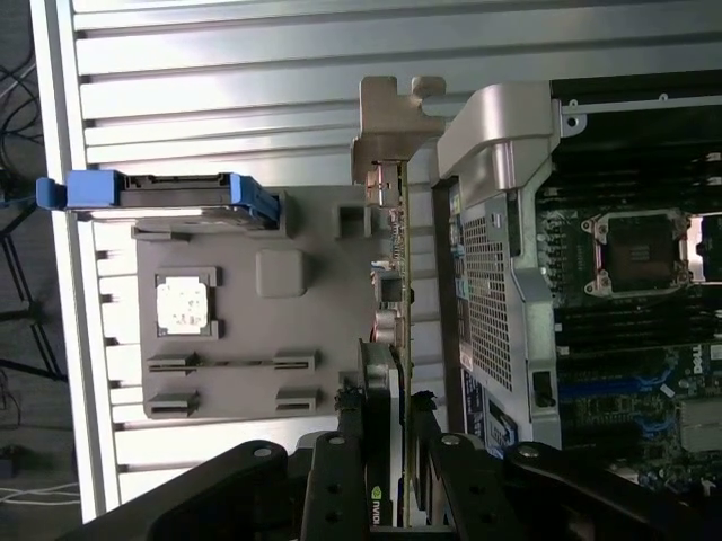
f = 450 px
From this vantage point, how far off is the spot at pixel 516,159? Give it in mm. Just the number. 241
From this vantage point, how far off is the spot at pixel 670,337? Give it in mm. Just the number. 390
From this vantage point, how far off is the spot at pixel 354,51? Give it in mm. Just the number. 401
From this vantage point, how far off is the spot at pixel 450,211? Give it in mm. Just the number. 384
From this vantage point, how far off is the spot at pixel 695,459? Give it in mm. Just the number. 399
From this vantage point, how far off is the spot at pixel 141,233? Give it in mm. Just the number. 358
